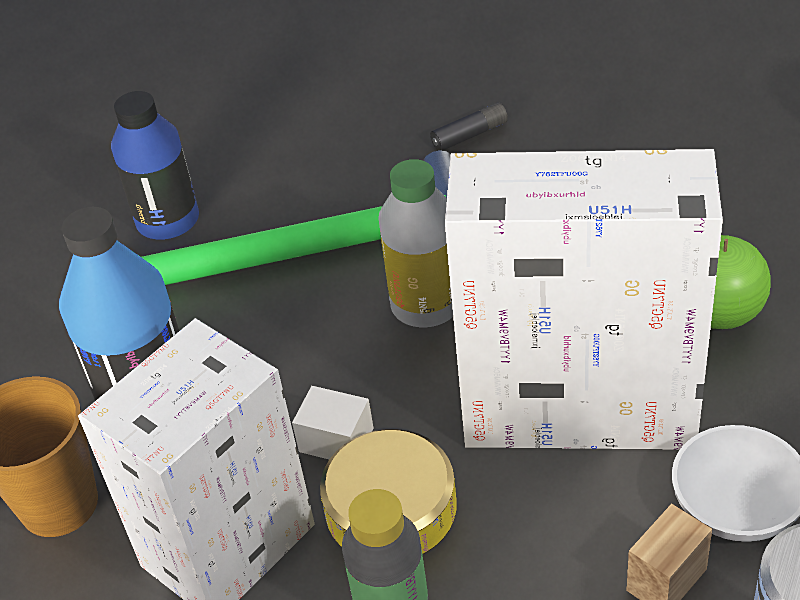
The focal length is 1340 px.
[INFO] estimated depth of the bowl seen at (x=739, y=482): 0.855 m
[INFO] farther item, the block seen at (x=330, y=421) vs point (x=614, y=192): the block seen at (x=330, y=421)
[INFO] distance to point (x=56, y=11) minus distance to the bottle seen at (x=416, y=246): 0.394 m
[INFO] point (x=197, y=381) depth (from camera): 0.754 m
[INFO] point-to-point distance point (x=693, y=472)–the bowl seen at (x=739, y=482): 0.030 m
